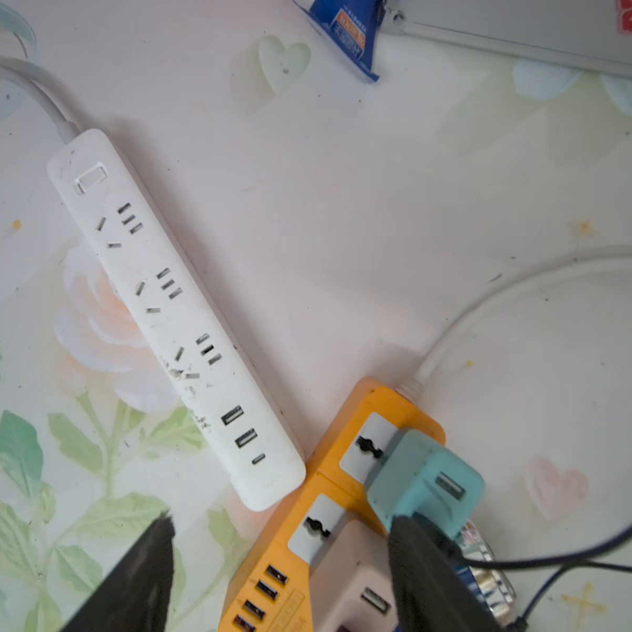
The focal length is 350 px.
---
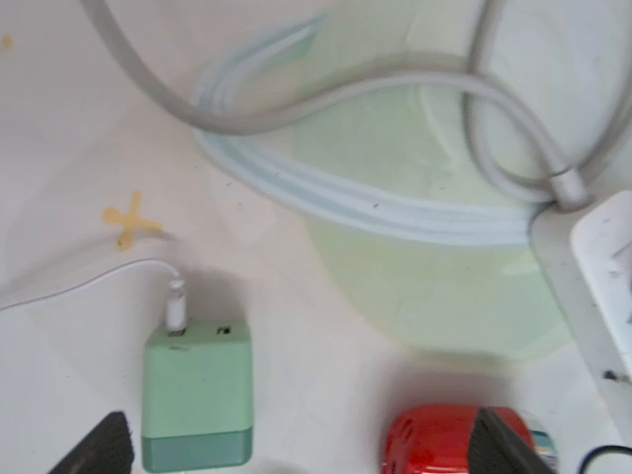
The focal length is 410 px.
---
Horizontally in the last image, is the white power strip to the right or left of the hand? right
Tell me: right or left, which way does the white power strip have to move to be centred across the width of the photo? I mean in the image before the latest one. right
